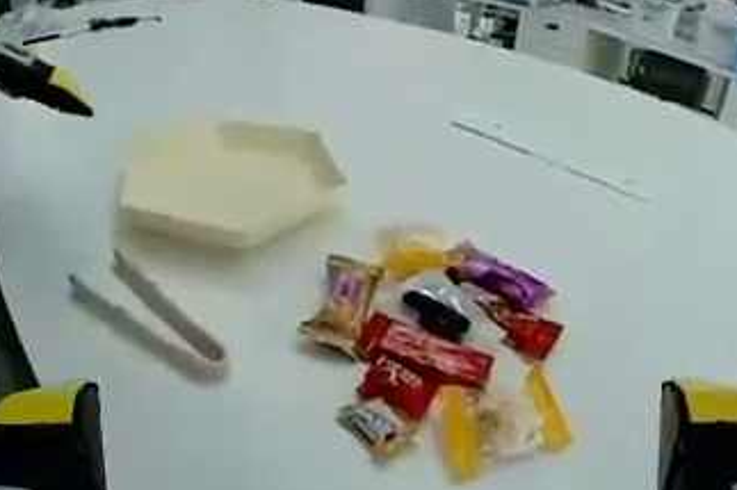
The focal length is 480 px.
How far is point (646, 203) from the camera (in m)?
0.517
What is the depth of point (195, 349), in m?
0.277
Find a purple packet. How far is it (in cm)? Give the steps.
Position in the image: (475, 267)
Endpoints: (450, 256), (542, 302)
Size in pixels = √((542 − 450)² + (302 − 256)²) = 103 px
Actual size ≈ 7.9 cm
Depth = focal length × actual size ÷ size in pixels = 480 × 7.9 ÷ 103 = 36.8 cm
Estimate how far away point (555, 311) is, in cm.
34.3
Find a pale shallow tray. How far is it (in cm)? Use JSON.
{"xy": [213, 181], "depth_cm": 45.7}
